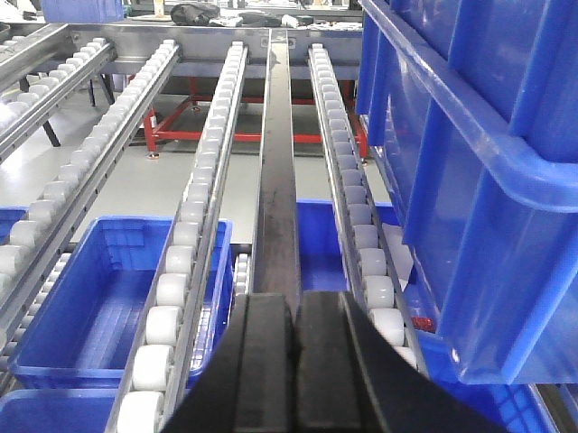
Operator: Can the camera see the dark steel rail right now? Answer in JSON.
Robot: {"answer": true}
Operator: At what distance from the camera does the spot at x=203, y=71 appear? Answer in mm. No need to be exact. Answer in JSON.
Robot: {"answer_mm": 953}
